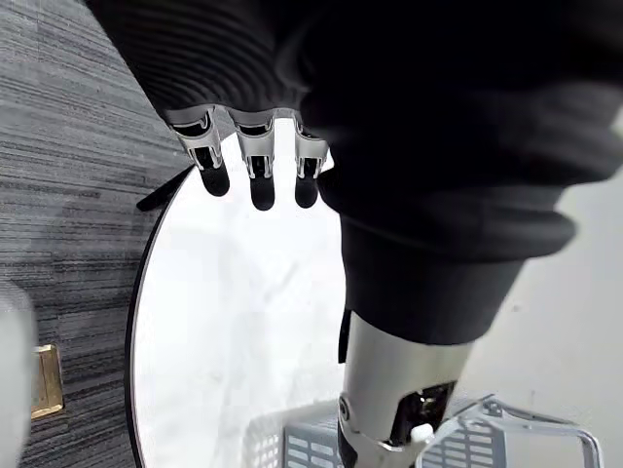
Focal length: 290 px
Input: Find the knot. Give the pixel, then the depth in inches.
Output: not in this picture
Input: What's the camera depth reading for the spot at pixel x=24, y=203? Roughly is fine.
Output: 21 inches
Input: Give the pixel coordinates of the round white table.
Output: x=235, y=322
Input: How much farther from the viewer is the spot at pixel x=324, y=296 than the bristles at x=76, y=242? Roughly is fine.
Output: no bristles in view
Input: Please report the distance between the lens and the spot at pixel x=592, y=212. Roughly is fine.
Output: 25 inches
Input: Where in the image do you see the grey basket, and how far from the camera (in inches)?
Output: x=291, y=447, 14 inches
